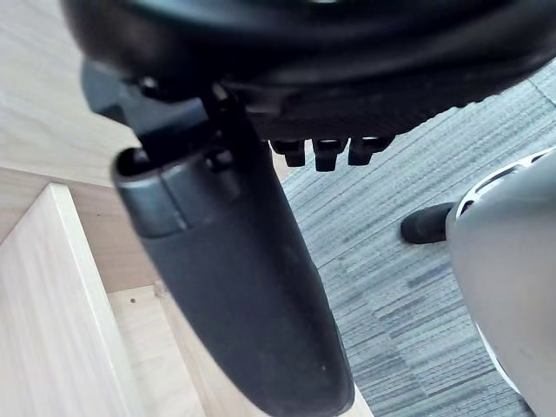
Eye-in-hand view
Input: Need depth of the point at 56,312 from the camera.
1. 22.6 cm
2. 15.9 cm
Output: 1
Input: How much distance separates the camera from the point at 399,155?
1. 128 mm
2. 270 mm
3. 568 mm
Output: 3
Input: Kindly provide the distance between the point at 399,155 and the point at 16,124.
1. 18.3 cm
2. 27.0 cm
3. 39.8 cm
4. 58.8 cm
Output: 4
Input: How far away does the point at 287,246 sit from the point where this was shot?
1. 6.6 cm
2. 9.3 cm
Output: 1
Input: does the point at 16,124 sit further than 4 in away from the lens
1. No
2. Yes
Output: 2
